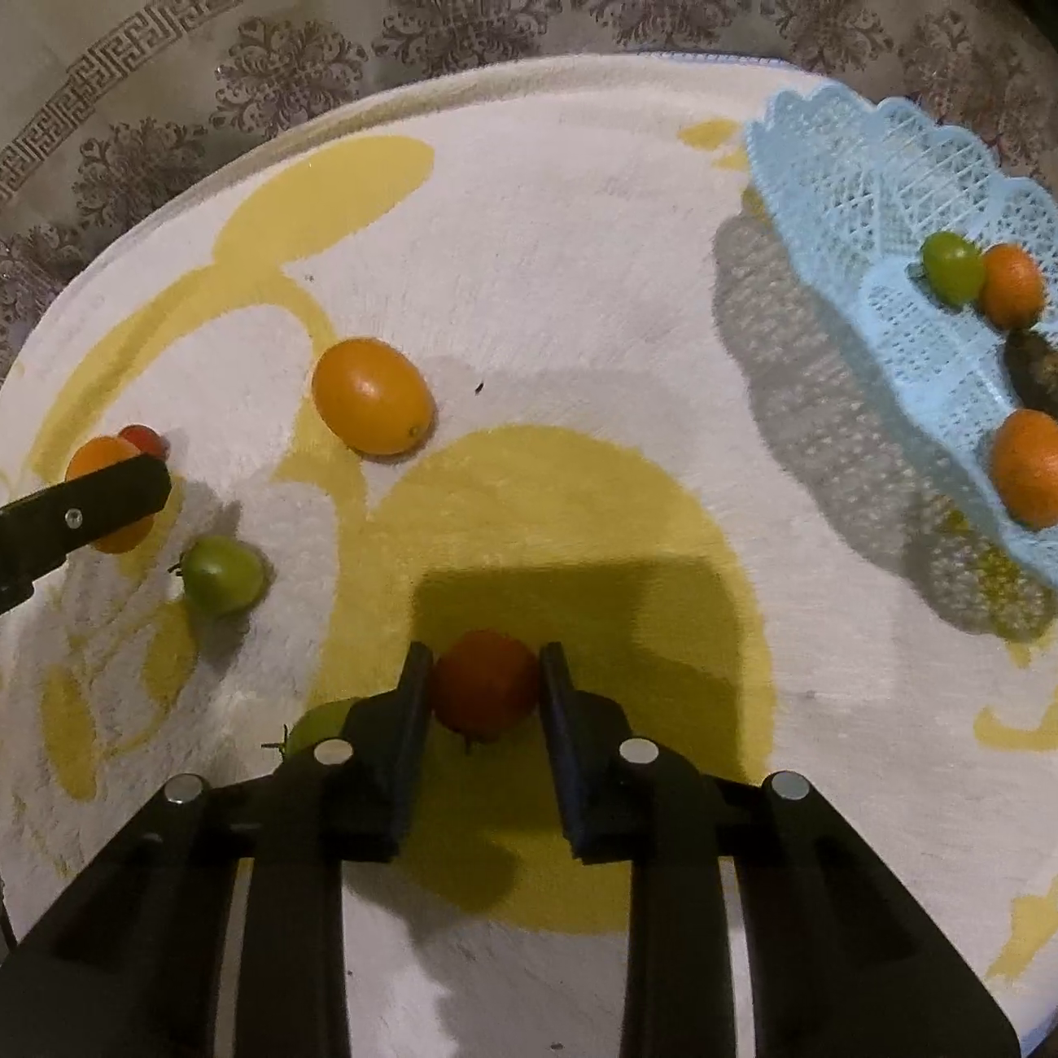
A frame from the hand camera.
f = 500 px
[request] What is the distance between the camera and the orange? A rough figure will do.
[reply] Looks like 0.13 metres.
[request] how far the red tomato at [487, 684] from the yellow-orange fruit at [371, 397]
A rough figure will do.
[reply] roughly 0.09 metres
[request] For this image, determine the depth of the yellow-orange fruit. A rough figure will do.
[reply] Close to 0.15 metres.
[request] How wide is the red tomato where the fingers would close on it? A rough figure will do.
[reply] I'd put it at 0.03 metres.
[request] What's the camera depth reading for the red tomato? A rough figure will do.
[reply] It's roughly 0.11 metres from the lens.
